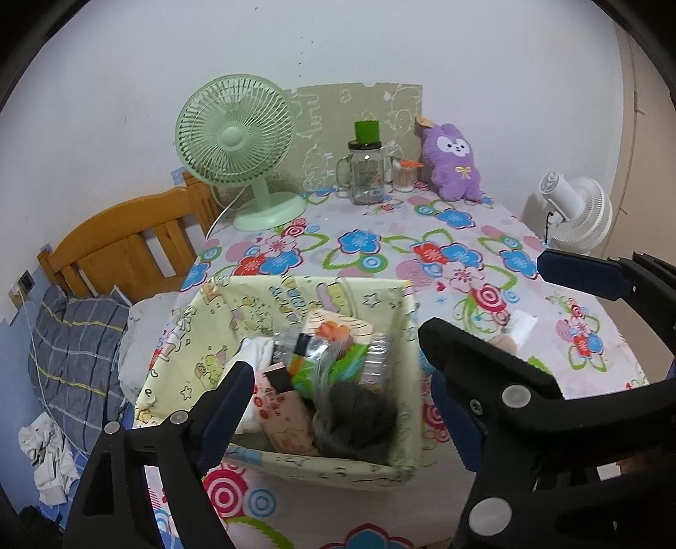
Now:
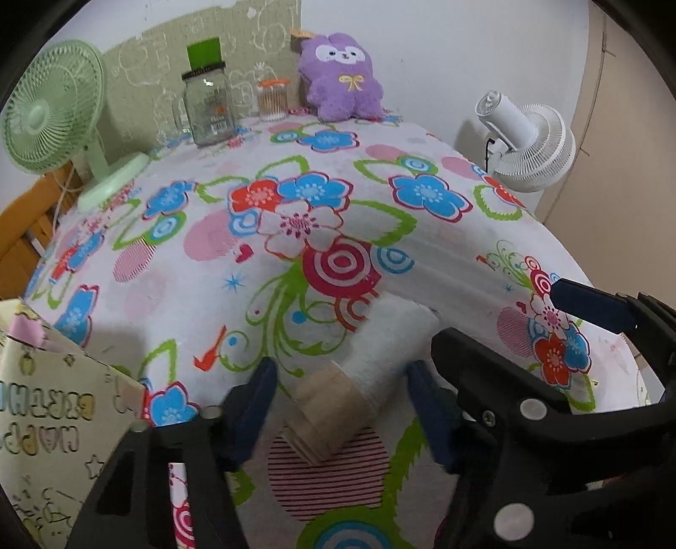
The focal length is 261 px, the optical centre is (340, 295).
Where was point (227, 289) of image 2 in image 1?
[439, 303]
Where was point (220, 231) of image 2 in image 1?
[419, 272]
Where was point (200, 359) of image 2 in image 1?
hidden
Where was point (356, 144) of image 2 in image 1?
[474, 224]
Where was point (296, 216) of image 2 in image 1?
[460, 270]
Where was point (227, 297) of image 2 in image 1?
[441, 306]
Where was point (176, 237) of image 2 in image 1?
[387, 270]
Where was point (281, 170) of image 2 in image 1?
[437, 238]
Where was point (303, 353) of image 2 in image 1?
[484, 332]
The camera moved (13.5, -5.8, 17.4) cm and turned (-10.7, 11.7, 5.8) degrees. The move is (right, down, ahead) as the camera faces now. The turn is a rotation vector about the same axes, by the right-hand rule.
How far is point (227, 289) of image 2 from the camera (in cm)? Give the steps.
In image 1: (439, 303)
Lens distortion: too large to triangulate
Depth by eye ~ 16.5 cm
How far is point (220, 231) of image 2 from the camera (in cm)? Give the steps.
In image 1: (419, 272)
Lens distortion: too large to triangulate
Depth by eye ~ 20.0 cm
